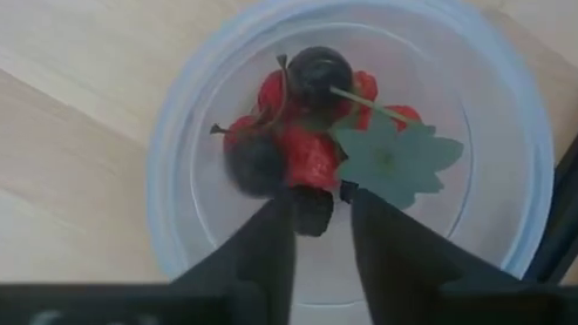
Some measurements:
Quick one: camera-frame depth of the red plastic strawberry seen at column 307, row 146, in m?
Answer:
0.13 meters
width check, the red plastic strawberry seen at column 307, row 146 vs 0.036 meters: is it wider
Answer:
No
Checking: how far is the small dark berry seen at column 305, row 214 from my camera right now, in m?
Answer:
0.14 meters
